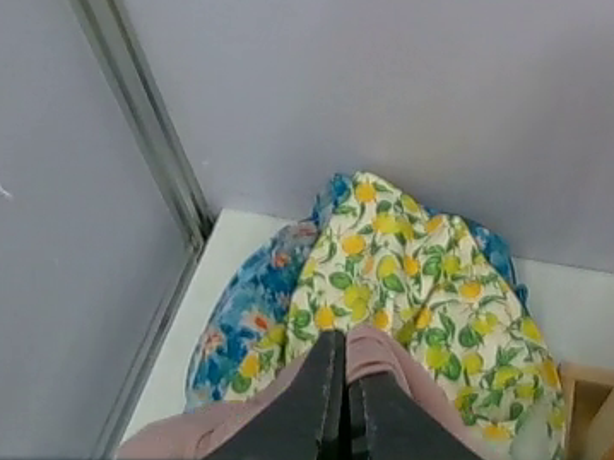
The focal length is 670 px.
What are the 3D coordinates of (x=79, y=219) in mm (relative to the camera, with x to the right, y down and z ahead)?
(-210, -9, 636)

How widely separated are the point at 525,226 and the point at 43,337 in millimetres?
485

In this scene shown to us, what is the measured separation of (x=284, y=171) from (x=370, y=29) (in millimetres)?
231

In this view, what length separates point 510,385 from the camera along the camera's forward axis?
1.773 feet

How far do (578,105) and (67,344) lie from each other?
1.677ft

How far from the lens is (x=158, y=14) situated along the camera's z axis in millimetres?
600

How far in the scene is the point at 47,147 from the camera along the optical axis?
0.577m

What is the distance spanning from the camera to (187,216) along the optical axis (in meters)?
0.821

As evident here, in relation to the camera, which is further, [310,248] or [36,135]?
[310,248]

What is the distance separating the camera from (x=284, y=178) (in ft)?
2.457

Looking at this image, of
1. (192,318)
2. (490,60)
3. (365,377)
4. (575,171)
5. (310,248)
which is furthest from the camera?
(192,318)

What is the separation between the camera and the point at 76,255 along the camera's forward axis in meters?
0.639

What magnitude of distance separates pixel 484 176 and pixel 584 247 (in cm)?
14.8

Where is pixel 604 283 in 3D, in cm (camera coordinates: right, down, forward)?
(33.0, 5.9, 71.2)

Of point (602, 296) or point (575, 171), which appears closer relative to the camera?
point (575, 171)

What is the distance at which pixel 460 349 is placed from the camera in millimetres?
577

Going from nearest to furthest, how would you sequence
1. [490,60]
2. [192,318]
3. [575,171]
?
[490,60] < [575,171] < [192,318]

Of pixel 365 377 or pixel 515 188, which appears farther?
pixel 515 188

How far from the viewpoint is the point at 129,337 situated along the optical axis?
0.757m

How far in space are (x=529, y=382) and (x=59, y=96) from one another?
461 mm

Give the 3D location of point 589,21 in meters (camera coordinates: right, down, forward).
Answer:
(0.205, -0.152, 0.473)

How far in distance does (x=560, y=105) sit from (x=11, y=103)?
43.5cm

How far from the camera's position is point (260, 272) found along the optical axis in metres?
0.665
